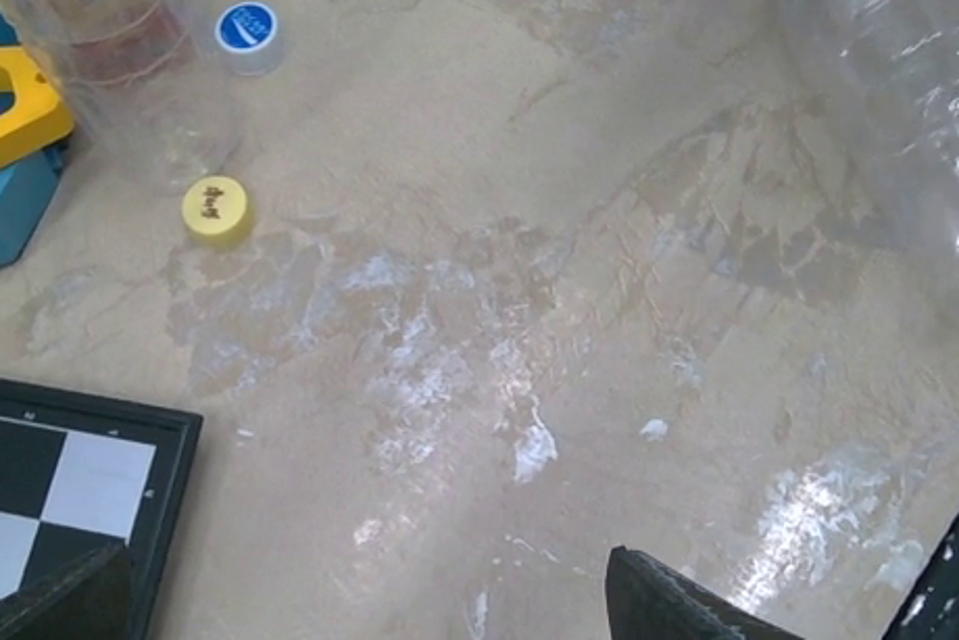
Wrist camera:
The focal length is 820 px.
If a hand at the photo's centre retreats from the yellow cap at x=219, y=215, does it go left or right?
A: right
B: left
A: right
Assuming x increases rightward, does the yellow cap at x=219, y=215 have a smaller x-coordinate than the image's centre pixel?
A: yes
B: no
A: yes
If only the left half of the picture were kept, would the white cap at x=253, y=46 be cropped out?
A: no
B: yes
A: no
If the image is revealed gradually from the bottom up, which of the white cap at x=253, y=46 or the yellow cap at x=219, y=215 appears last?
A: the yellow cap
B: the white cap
B: the white cap
